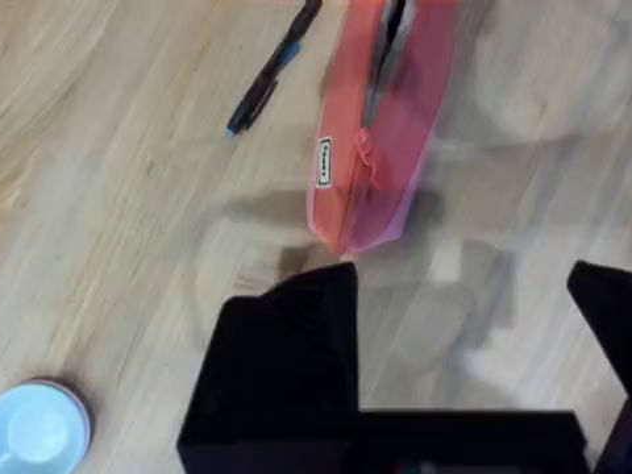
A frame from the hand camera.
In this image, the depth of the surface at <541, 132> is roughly 38.5 centimeters.
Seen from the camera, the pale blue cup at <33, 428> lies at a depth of 38.7 centimeters.
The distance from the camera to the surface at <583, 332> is 38.0 centimeters.
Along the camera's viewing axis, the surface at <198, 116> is 39.7 centimeters out.
